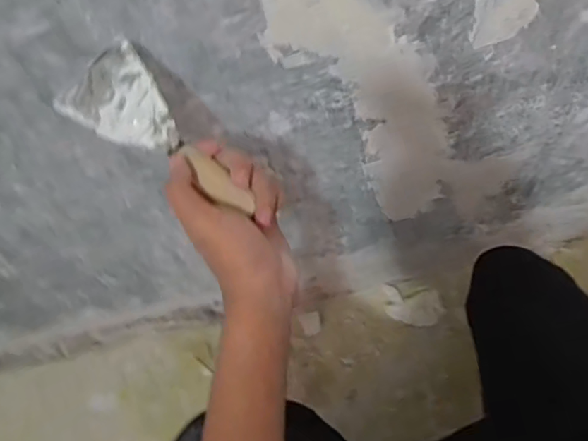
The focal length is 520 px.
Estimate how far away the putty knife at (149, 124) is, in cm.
39.6
